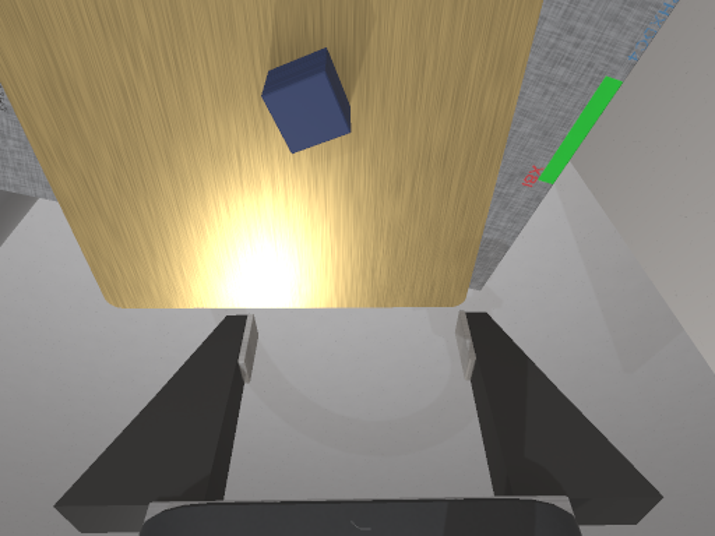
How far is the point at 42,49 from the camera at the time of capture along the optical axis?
0.33m

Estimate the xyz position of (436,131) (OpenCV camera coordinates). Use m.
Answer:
(0.062, -0.107, 0.376)

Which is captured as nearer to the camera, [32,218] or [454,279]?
[454,279]

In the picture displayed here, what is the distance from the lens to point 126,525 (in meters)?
0.11

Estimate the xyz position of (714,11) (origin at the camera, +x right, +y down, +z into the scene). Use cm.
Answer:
(47.6, -34.2, 64.1)

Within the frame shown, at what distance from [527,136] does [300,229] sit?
0.21 metres

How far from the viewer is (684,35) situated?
0.68 metres

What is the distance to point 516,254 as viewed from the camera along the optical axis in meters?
1.51

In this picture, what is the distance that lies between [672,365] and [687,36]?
1.67 metres

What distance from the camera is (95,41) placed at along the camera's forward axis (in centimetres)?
32.4

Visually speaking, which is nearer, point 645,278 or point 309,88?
point 309,88

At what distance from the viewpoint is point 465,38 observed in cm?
32.9

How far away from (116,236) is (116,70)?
15.7 cm

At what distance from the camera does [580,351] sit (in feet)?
6.12

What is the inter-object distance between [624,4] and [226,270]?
38.4cm

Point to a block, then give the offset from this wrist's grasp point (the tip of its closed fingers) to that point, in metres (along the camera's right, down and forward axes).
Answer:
(307, 101), offset (-0.032, -0.125, 0.161)

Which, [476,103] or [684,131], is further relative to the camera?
[684,131]

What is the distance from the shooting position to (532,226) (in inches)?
56.61
